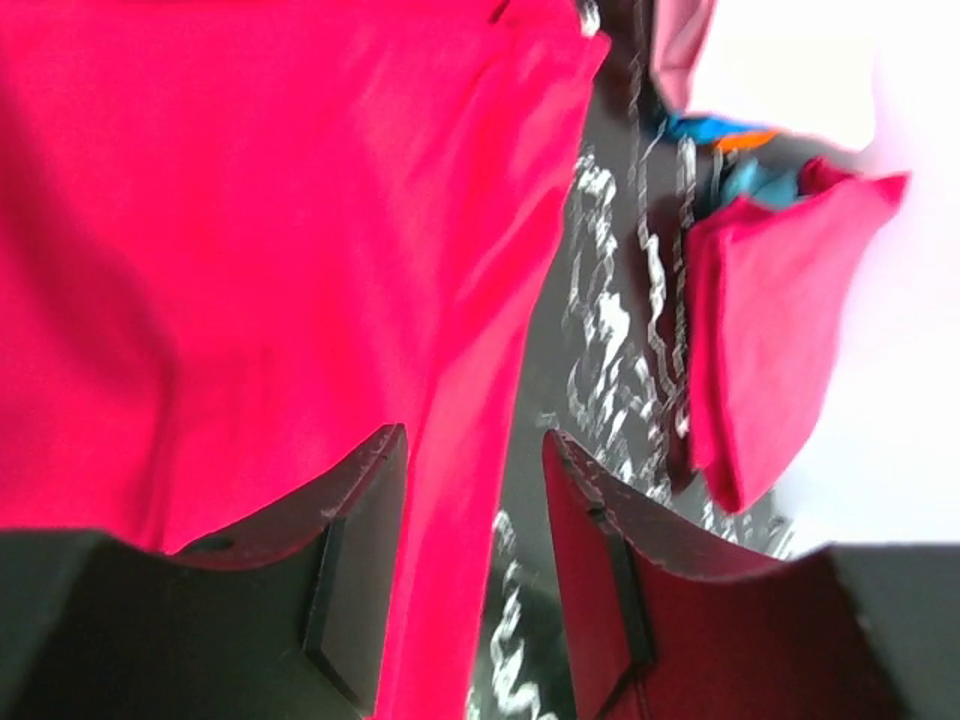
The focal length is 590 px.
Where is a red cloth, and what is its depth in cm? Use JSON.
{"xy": [768, 270], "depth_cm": 38.2}
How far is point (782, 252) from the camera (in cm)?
38.3
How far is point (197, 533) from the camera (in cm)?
17.8
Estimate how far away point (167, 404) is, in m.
0.168
